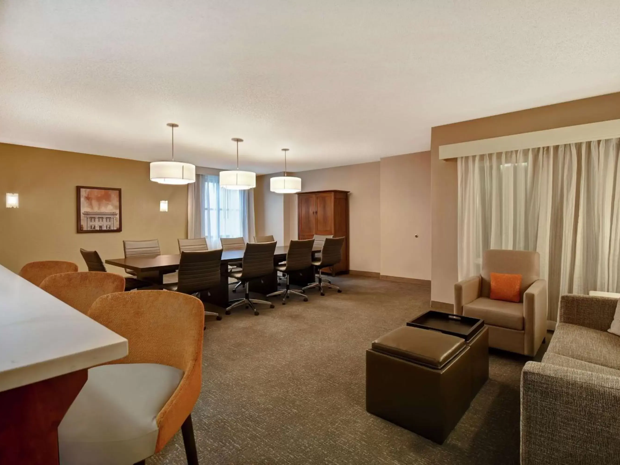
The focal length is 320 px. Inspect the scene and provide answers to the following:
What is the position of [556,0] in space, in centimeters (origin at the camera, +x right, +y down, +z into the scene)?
(143, -135, 180)

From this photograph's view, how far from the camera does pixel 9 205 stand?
16.6 feet

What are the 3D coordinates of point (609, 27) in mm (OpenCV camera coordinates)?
(1968, -1344, 2027)

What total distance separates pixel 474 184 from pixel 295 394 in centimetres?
328

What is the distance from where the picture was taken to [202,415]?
202cm

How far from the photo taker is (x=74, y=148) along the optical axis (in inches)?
218

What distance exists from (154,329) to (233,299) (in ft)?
12.6

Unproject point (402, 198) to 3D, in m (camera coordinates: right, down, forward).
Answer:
(1.85, -0.66, 6.22)

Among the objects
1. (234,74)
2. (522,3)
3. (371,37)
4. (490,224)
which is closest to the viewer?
(522,3)

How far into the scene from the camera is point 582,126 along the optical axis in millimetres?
3166

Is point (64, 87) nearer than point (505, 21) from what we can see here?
No

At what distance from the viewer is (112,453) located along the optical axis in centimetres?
86

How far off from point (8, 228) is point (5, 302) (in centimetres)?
586

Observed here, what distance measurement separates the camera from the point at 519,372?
2520 millimetres

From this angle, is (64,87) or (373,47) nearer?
(373,47)

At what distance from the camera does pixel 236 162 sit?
695cm

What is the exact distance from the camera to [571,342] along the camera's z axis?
6.71 ft

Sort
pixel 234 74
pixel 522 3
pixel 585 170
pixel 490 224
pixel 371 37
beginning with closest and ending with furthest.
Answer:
pixel 522 3, pixel 371 37, pixel 234 74, pixel 585 170, pixel 490 224

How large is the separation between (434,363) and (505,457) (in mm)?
551

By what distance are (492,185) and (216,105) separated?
11.2 ft

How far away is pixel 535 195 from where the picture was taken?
3.59 metres

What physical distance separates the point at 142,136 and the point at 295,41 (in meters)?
3.46

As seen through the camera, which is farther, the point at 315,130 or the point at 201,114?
the point at 315,130
